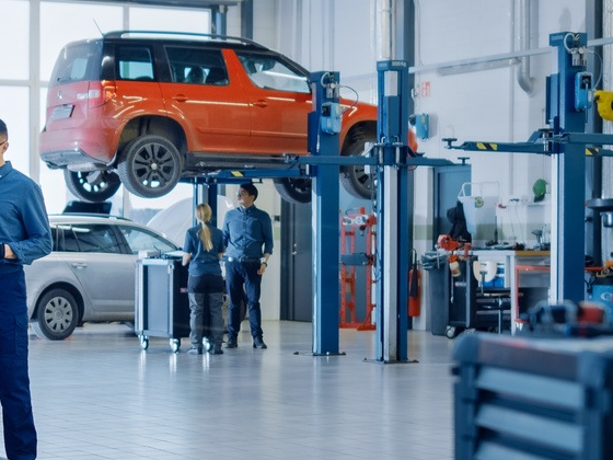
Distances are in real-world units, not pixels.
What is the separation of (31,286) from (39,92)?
5.97 metres

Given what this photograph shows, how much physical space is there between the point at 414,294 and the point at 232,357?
5017 millimetres

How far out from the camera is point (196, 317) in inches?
595

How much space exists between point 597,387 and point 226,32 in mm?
21177

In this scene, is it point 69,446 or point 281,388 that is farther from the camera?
point 281,388

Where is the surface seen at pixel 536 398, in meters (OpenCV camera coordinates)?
(0.40, 0.29, 2.60)

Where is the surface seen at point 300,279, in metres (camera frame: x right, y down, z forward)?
(-0.09, 0.77, 22.91)

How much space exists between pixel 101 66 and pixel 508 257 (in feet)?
16.8

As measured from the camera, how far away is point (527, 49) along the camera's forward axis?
17833 millimetres

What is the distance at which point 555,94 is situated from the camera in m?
12.5

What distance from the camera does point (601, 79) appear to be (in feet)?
54.4

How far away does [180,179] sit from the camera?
14.7m

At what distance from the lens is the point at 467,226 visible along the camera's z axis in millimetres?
19271

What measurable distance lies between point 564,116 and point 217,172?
4.16 meters

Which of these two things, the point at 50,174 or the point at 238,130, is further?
the point at 50,174

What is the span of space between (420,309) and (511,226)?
6.13ft

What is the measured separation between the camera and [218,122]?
48.4 feet

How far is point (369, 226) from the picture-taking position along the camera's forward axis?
19.3m

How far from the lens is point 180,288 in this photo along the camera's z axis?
1554 cm

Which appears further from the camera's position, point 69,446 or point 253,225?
point 253,225

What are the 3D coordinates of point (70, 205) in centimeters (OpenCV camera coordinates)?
(-318, -33, 1994)

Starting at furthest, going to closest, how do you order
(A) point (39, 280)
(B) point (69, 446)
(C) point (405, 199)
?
1. (A) point (39, 280)
2. (C) point (405, 199)
3. (B) point (69, 446)

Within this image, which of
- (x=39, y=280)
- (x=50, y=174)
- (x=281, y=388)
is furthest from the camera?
(x=50, y=174)
